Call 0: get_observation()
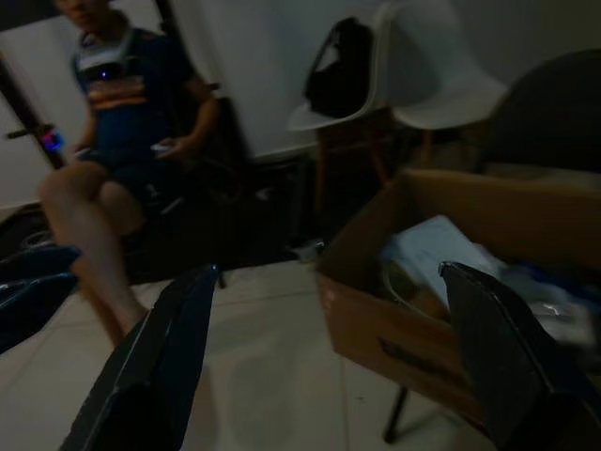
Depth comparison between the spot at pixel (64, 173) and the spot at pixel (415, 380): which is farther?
the spot at pixel (64, 173)

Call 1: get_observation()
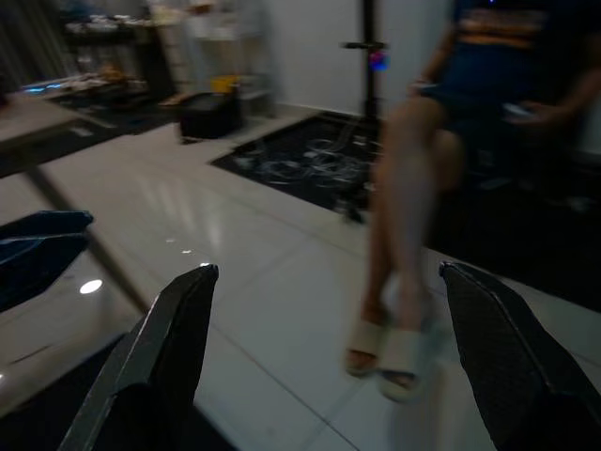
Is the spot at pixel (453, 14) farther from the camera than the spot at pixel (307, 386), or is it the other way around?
the spot at pixel (453, 14)

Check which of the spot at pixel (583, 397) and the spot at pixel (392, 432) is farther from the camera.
the spot at pixel (392, 432)

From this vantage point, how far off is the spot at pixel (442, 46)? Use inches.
49.9 inches

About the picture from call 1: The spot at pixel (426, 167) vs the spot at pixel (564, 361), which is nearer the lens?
the spot at pixel (564, 361)

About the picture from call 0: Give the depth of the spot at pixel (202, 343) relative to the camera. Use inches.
3.8 inches

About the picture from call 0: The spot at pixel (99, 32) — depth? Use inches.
47.5 inches

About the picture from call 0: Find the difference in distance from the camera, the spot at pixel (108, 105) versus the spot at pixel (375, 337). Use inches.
30.1 inches

